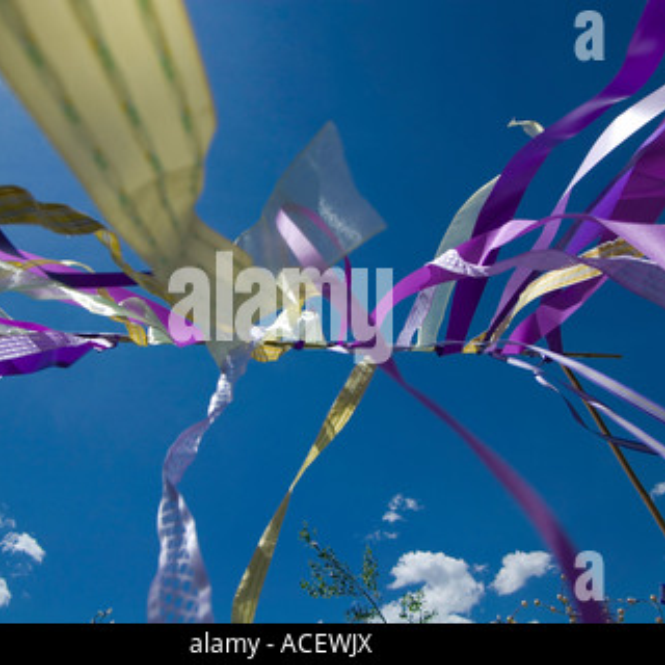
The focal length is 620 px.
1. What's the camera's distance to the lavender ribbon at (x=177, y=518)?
About 104.0 centimetres from the camera.
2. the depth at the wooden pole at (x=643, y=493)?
That's 199.3 centimetres.
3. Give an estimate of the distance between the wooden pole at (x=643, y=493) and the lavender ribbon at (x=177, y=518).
Best guess: 164.8 centimetres.
